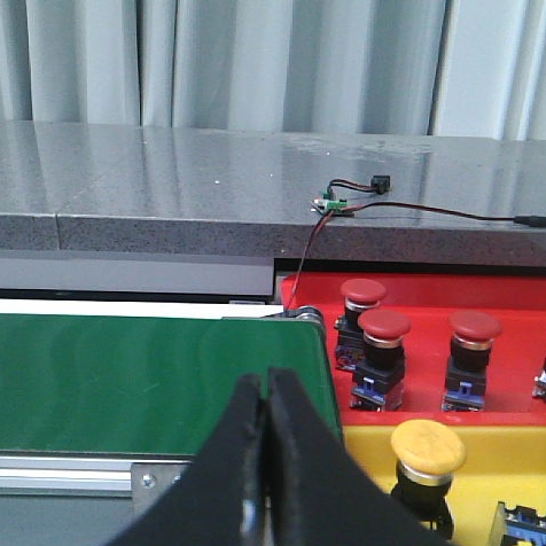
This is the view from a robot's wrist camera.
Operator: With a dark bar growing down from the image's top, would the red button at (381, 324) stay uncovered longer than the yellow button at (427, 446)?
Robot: no
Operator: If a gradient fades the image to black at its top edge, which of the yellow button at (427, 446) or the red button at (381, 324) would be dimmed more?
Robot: the red button
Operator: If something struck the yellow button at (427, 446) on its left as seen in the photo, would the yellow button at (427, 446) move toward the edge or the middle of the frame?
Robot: the edge
